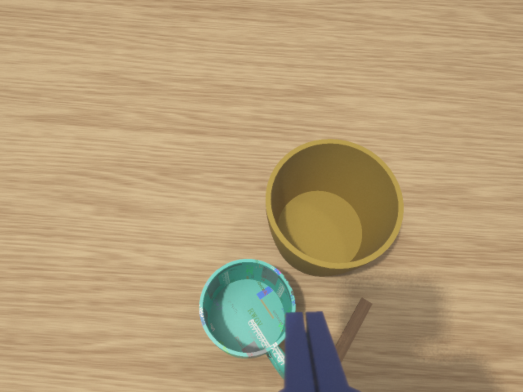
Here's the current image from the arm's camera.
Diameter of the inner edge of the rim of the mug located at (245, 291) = 0.069 metres
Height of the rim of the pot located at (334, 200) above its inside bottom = 0.081 metres
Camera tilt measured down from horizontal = 68°
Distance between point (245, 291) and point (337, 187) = 0.133 metres
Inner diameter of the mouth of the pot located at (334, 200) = 0.104 metres
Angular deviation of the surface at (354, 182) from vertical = 8°
